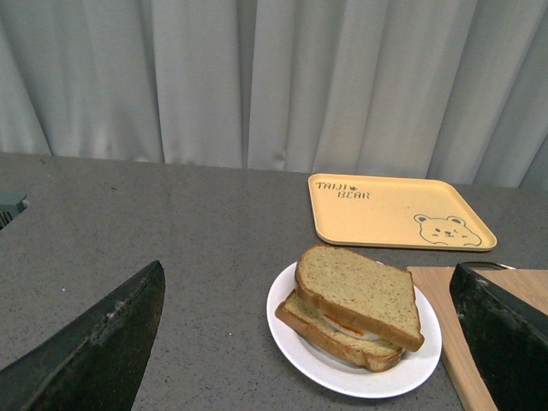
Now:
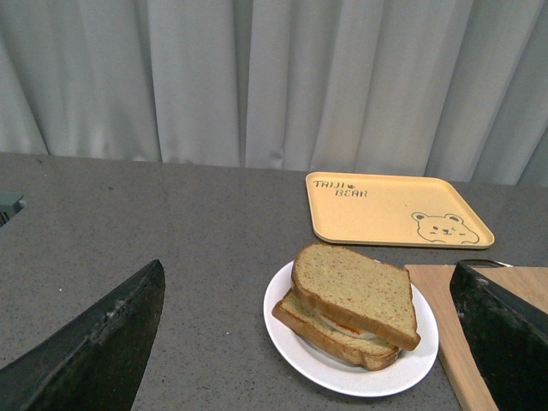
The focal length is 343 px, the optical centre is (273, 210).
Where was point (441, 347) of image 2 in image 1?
[444, 348]
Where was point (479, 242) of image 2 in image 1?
[481, 245]
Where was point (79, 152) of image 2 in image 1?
[82, 153]
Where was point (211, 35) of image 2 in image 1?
[214, 37]
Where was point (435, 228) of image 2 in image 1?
[437, 230]
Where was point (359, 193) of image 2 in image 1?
[361, 195]
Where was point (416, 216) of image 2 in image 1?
[418, 218]
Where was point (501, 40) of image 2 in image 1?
[503, 43]
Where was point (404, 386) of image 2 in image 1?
[407, 388]
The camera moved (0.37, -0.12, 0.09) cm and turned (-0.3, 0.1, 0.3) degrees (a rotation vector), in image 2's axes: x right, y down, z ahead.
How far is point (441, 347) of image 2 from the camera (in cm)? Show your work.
Match in image 1: (444, 348)
Lens distortion: small
Without the rotation = (444, 348) rotated by (0.3, -0.1, -0.3) degrees = (444, 345)
Disparity in x = 444 - 441 = 3 px, too small to triangulate
Depth ~ 38.5 cm
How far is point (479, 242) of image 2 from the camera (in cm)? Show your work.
Match in image 1: (481, 245)
Lens distortion: small
Without the rotation = (481, 245) rotated by (0.3, -0.1, -0.3) degrees = (480, 242)
Disparity in x = 480 - 479 = 1 px, too small to triangulate
Depth ~ 57.1 cm
